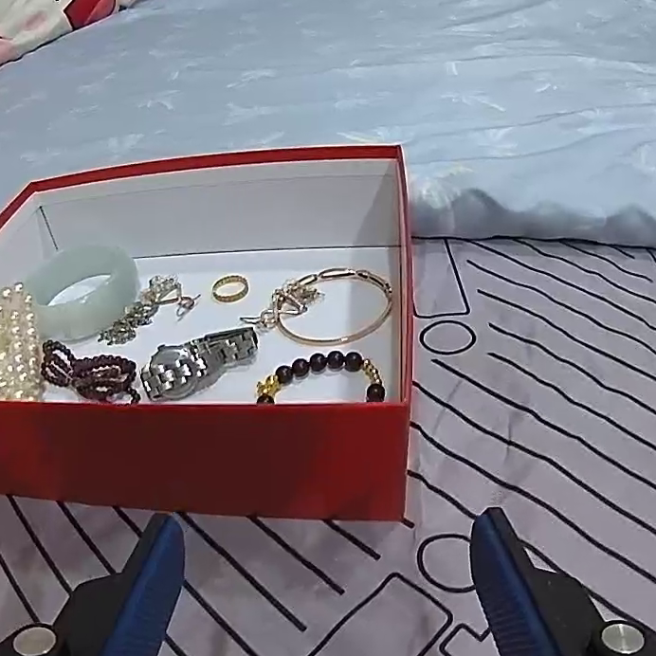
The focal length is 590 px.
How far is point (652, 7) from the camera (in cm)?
71.0
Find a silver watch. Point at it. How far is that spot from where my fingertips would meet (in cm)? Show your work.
Where the fingertips would meet: pixel (332, 541), depth: about 12.9 cm
Silver watch: pixel (184, 369), depth: about 26.5 cm
Forward = object depth - fingertip depth = 26.5 - 12.9 = 13.6 cm
Right of the fingertips: about -6.7 cm
Down from the fingertips: about -4.1 cm
Total distance = sqrt(forward^2 + right^2 + down^2) = sqrt(13.6^2 + (-6.7)^2 + (-4.1)^2) = 15.7 cm
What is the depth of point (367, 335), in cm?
28.5
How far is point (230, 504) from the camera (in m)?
0.216
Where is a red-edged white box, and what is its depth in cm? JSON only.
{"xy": [279, 214], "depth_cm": 32.7}
